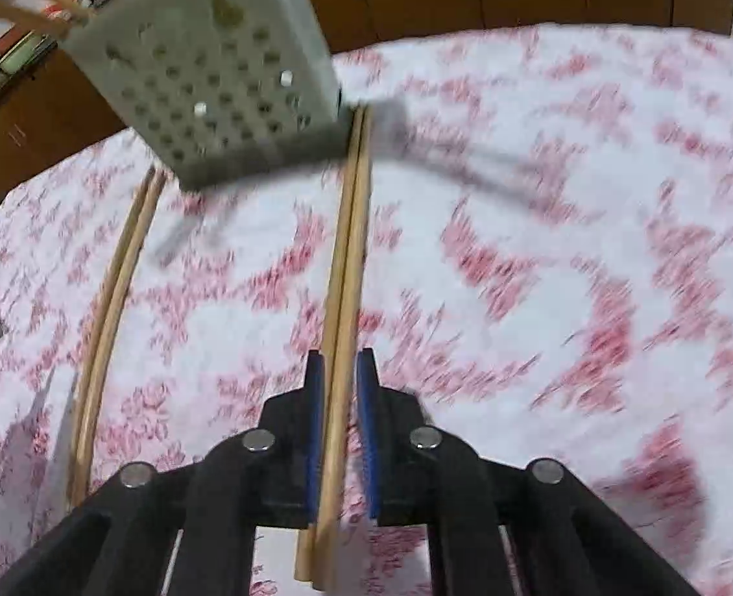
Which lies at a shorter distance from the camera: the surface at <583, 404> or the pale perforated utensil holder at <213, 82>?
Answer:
The surface at <583, 404>
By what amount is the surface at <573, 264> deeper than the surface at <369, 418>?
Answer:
2.6 inches
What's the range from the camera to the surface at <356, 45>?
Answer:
48.0 inches
